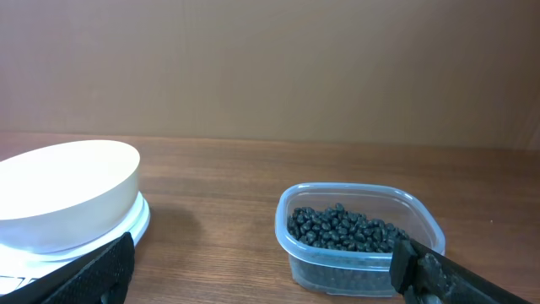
lateral delta fingertips to the scale at (25, 266)
=> Left 0.252m
Advance the TCP 0.16m along its approach direction: would it remain short of the white bowl at (70, 181)?
=> Yes
The white bowl at (70, 181), left of the hand or right of it?
=> Left
In the approach direction, what's the distance between the fingertips and the scale at (25, 266)?
=> Roughly 0.133m
